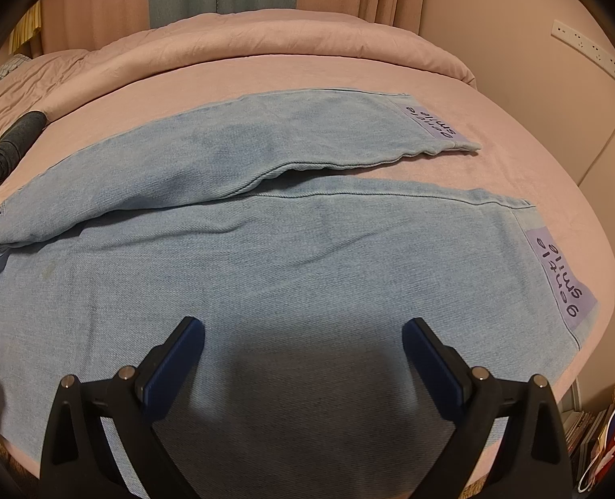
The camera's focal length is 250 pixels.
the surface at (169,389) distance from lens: 6.3 cm
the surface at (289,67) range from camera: 32.2 cm
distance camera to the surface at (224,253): 11.6 cm
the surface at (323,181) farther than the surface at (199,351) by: 5.8 cm
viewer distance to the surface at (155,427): 6.6 cm
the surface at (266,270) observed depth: 11.2 cm
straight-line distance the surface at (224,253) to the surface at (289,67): 36.6 cm
